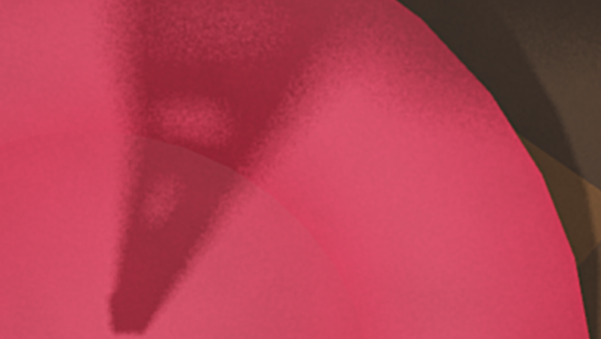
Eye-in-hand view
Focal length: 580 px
the plate @ (204, 219) z distance from camera:
10.9 centimetres
the surface at (12, 336) z distance from camera:
11.7 centimetres
the surface at (236, 203) z distance from camera:
10.8 centimetres
the surface at (197, 251) z distance from camera:
11.0 centimetres
the surface at (15, 160) z distance from camera:
11.0 centimetres
the surface at (452, 261) z distance from camera:
9.9 centimetres
